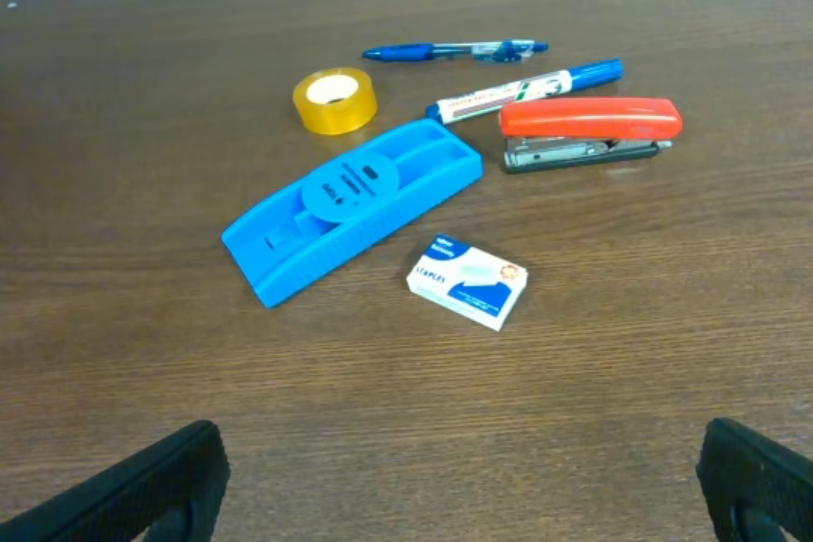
Looking through the back of a transparency of this image, is the red stapler on the left or right of the yellow tape roll?
=> left
Which side of the blue hole punch, right or left from the camera's view, is nearer to the red stapler for a hand to reach in?
=> right
